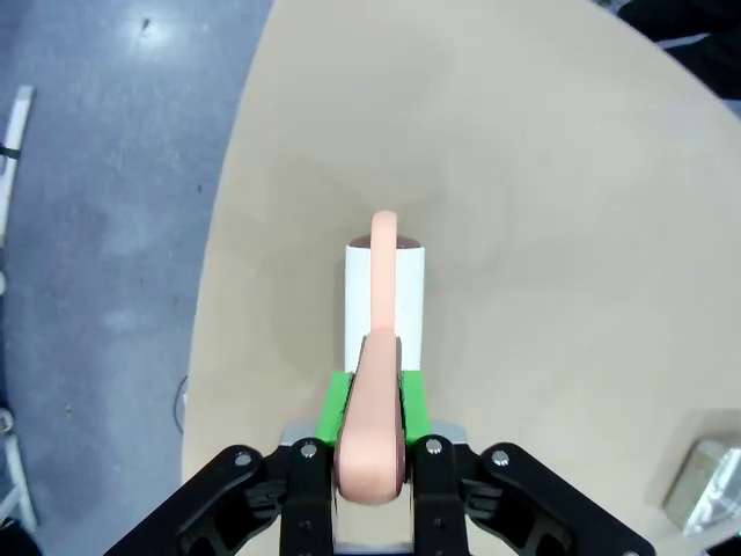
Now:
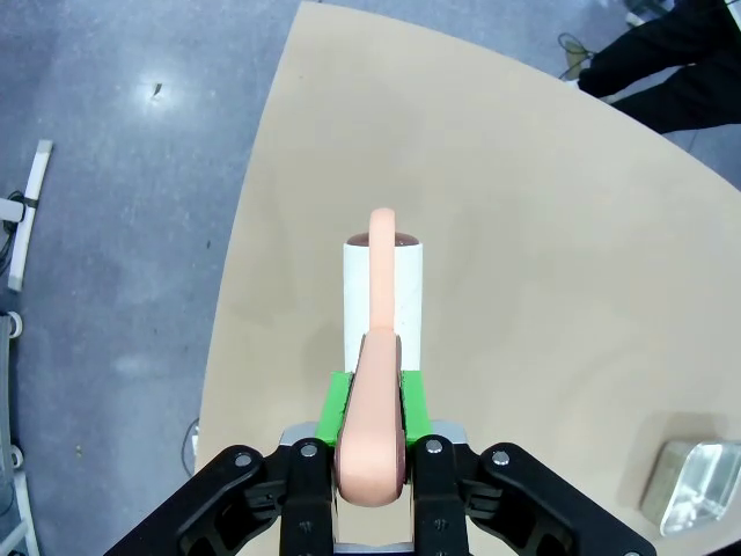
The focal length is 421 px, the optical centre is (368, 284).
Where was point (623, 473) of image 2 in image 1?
[652, 472]
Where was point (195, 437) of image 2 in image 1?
[185, 395]
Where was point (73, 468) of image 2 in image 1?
[63, 428]
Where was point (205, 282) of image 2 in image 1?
[196, 228]
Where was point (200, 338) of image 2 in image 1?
[191, 289]
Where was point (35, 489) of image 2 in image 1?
[26, 451]
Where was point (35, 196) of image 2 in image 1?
[16, 146]
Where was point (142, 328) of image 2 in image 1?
[130, 279]
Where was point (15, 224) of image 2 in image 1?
out of view
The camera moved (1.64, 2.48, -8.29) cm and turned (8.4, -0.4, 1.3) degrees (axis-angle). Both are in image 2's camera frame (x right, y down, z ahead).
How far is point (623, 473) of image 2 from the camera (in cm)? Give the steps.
Same point in image 1: (652, 472)
Lens distortion: too large to triangulate
Depth ≈ 40.2 cm
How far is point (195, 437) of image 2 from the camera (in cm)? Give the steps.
Same point in image 1: (185, 395)
Lens distortion: too large to triangulate
Depth ≈ 114.3 cm
